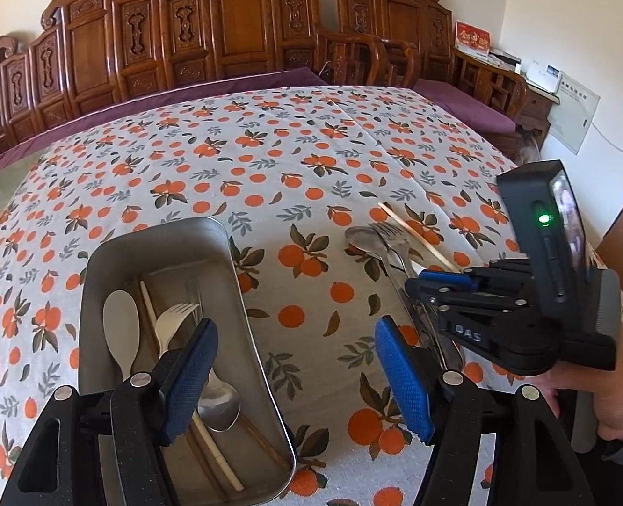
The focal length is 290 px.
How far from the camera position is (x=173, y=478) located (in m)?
0.134

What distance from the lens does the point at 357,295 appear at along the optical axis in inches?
9.64

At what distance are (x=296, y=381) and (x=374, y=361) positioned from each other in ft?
0.202

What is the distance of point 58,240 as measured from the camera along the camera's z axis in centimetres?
26.1

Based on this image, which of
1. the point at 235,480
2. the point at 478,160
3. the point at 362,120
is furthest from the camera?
the point at 362,120

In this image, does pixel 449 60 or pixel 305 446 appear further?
pixel 449 60

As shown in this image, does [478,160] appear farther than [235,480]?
Yes

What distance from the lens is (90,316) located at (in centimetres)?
16.2

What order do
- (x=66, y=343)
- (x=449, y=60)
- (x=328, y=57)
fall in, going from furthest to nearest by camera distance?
1. (x=449, y=60)
2. (x=328, y=57)
3. (x=66, y=343)

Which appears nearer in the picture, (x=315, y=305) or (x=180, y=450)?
(x=180, y=450)

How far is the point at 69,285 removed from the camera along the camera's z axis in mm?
222

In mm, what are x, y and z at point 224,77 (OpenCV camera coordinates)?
(-370, -761, 1035)

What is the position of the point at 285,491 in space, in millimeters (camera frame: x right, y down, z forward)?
(-15, 155, 138)

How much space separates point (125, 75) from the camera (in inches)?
34.21

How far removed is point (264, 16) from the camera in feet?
3.009

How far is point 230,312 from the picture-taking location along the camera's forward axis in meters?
0.226

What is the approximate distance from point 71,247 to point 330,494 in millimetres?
361

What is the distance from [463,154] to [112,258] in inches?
21.13

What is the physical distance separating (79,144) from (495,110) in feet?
5.290

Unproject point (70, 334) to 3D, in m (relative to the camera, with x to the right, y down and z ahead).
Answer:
(-0.222, 0.078, 0.189)

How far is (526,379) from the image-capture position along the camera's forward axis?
0.188 metres

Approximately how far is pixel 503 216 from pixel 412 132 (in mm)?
238

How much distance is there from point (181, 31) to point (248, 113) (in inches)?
34.22
